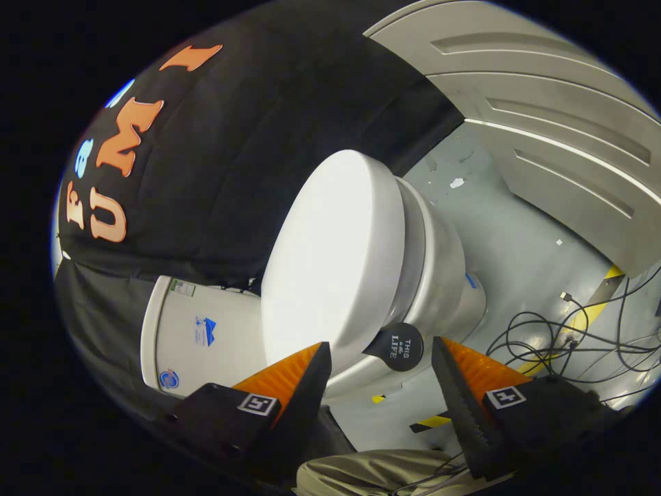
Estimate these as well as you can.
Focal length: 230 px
what depth is the tank at column 197, row 331 at
In cm, please. Just the number.
=> 39.6
Say the depth of the grey floor at column 518, row 240. In cm, please. Just the number.
=> 41.0
Using depth, how far is the tank at column 197, row 331 from the spot at pixel column 269, row 167, in cm? Just the number.
=> 72.7
